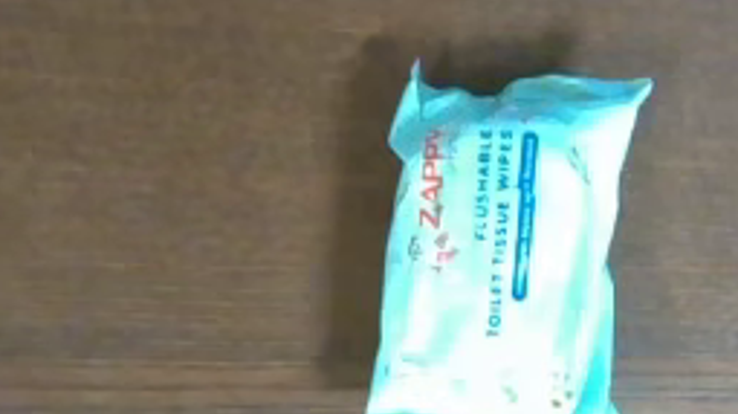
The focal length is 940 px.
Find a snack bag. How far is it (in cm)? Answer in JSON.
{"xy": [493, 369], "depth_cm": 28.0}
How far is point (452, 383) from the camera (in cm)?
28.5
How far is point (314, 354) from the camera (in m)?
0.319
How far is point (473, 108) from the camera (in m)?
0.293
